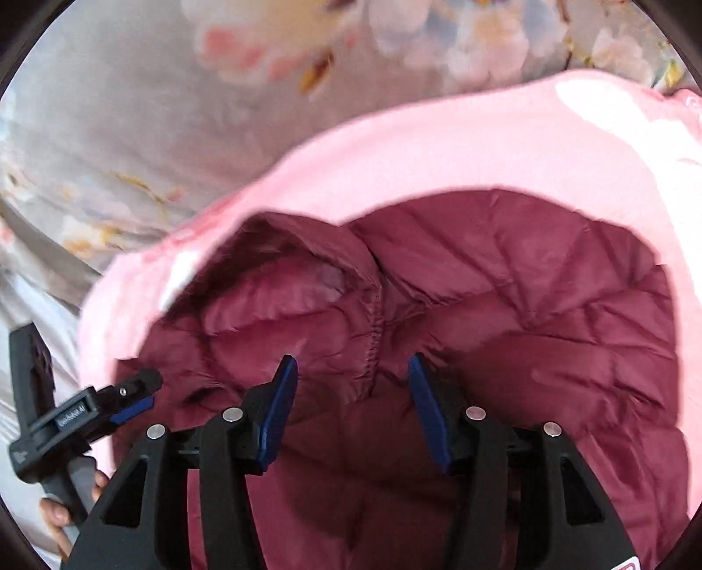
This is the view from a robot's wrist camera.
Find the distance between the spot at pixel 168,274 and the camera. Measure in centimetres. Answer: 34
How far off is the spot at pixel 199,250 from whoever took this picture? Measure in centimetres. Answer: 31
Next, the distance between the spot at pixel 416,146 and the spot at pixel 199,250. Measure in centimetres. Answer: 28
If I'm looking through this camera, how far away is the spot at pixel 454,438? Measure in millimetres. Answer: 66
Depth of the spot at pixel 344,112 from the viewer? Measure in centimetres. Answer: 25
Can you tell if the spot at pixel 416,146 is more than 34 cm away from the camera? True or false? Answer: False.
